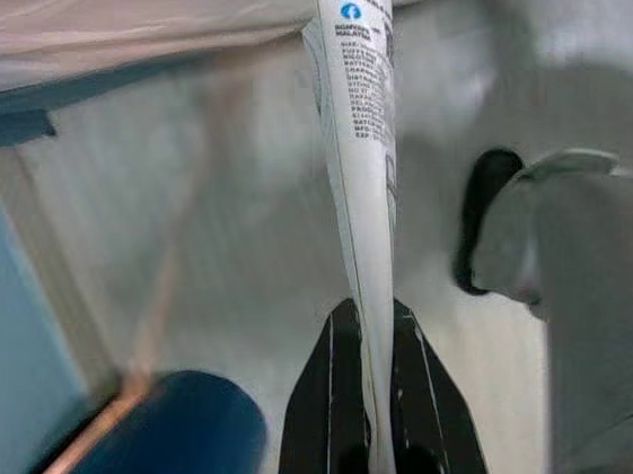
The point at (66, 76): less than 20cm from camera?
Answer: No.
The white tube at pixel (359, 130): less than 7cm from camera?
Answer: No.
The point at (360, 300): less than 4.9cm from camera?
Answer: No.
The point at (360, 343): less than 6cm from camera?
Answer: No.
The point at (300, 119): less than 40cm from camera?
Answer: No.
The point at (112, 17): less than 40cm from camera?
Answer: Yes.
